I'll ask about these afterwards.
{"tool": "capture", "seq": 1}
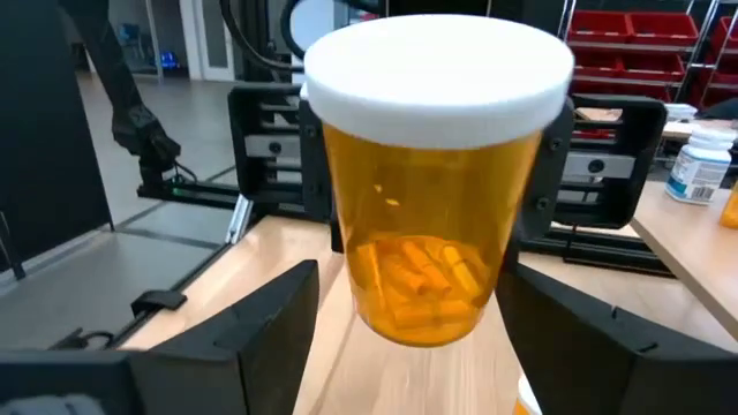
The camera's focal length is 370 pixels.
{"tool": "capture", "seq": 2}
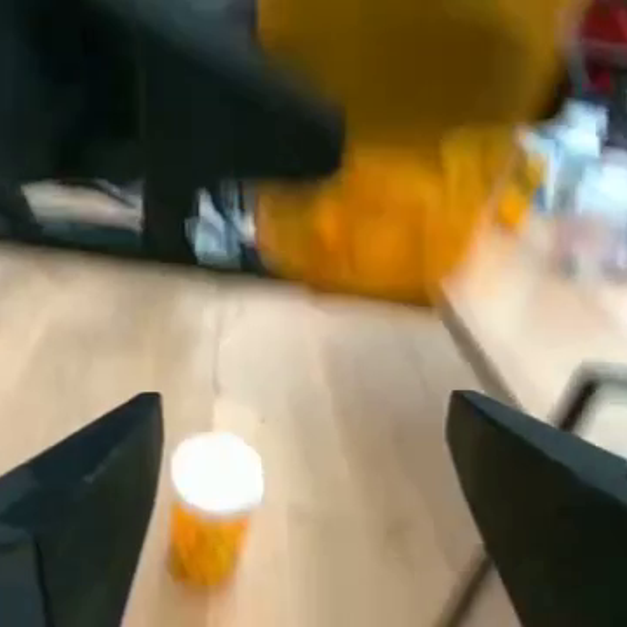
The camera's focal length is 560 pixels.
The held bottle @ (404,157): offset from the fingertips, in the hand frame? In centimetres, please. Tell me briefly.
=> That's 2.0 centimetres right, 4.6 centimetres up and 1.9 centimetres forward.
